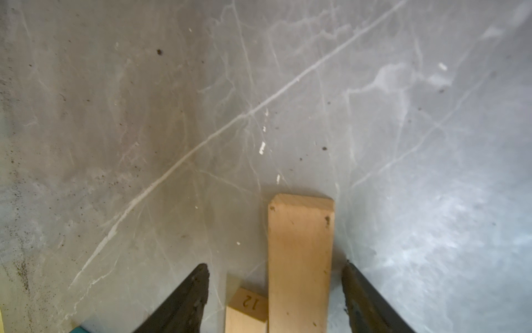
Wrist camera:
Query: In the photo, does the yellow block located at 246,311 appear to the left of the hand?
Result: yep
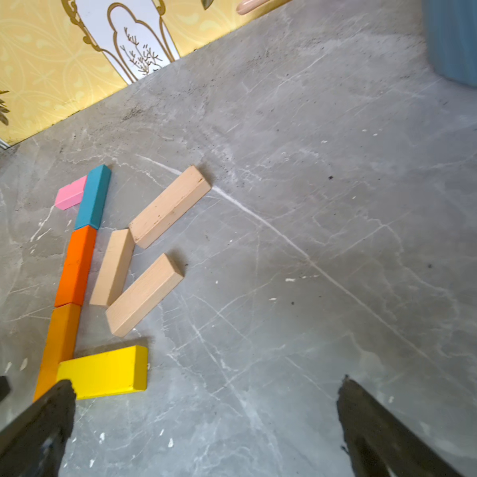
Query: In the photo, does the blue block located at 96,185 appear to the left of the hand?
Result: yep
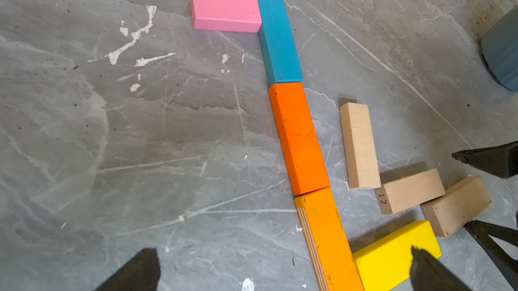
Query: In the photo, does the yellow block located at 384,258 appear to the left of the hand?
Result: nope
